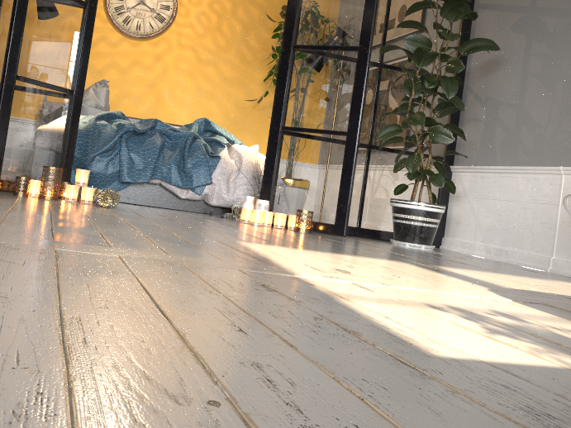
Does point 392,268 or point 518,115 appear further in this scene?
point 518,115

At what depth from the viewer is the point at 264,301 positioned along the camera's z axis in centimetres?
143

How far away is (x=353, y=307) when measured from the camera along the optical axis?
1.54 m

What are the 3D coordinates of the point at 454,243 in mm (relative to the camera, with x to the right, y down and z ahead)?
(1174, 199, 5189)

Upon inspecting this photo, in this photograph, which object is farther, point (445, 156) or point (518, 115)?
point (445, 156)

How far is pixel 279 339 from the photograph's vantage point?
108 cm

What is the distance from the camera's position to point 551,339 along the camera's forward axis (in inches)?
59.6

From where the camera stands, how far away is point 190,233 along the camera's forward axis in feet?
9.97

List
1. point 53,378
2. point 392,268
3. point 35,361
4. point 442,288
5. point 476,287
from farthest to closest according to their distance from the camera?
point 392,268
point 476,287
point 442,288
point 35,361
point 53,378

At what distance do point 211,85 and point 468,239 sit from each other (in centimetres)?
344

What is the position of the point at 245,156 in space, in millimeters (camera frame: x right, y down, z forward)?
(-299, -424, 5370)

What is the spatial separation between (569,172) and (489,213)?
0.77 m

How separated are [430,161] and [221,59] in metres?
3.30

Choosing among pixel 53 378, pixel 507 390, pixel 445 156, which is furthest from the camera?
pixel 445 156

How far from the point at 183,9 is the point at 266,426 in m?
7.07

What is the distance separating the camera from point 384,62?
5136 millimetres

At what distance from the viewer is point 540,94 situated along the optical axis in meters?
4.51

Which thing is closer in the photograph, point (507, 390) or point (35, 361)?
point (35, 361)

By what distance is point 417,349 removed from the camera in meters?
1.18

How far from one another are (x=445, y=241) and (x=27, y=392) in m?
4.84

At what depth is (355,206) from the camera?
202 inches

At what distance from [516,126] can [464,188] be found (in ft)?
2.13

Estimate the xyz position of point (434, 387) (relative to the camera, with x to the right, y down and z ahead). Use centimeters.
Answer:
(18, 21, 93)
